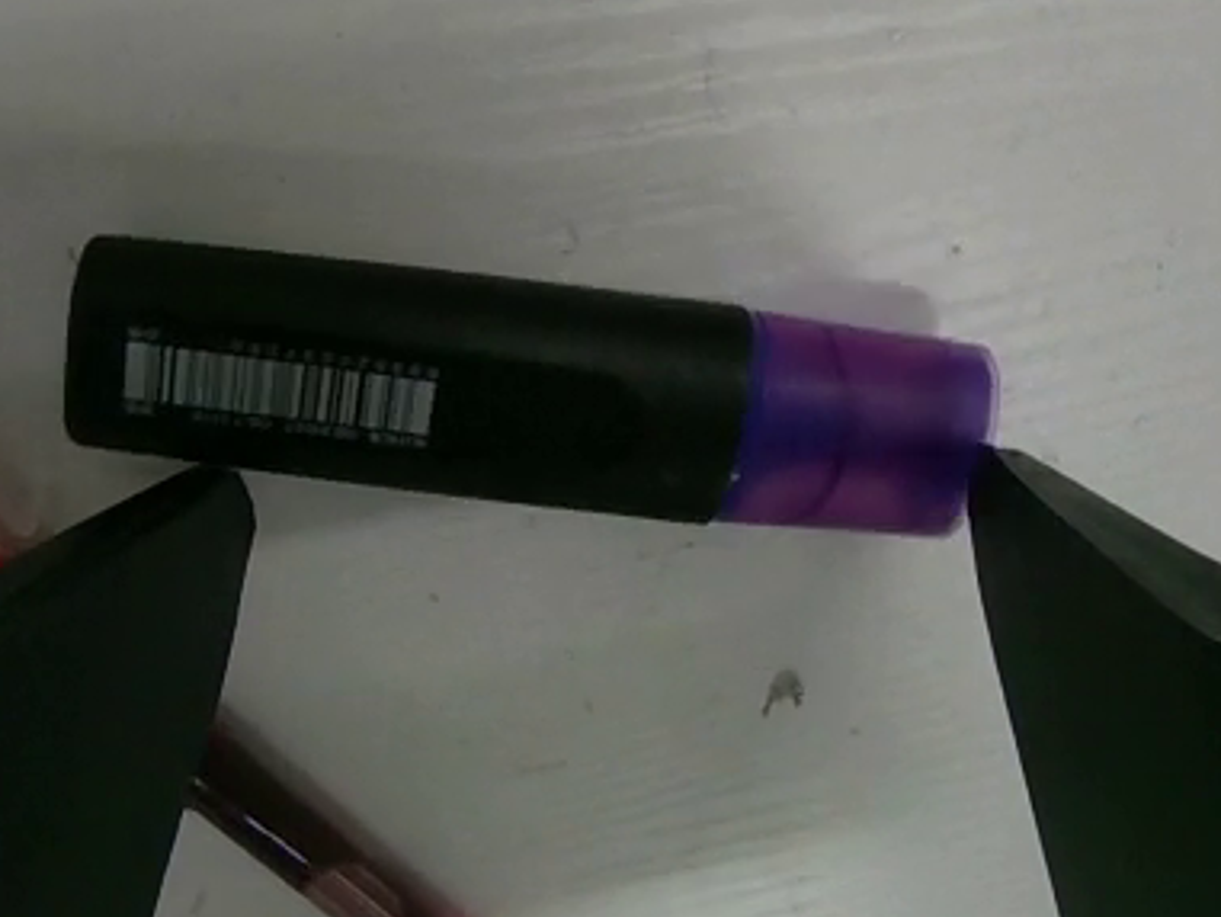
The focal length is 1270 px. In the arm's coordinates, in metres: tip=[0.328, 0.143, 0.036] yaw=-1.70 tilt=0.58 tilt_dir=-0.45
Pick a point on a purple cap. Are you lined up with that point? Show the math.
Purple cap: pixel (870, 421)
Spot straight below the gripper: (606, 484)
Gap right in the image ~ 0.030 m
Gap up in the image ~ 0.008 m
Image right, in the arm's axes = (cos(yaw), sin(yaw)) = (cos(-1.70), sin(-1.70)) = (-0.129, -0.992)
Image up, in the arm's axes = (-sin(yaw), cos(yaw)) = (0.992, -0.129)
Move = gap right * image right + gap up * image up = 0.030 * (-0.129, -0.992) + 0.008 * (0.992, -0.129) = (0.004, -0.031) m
Target = tip + move = (0.328, 0.143) + (0.004, -0.031) = (0.332, 0.112) m
Length of the move = sqrt(0.004**2 + (-0.031)**2) = 0.031 m
Lined up (within 0.02 m)? 0.031 >= 0.02, so no
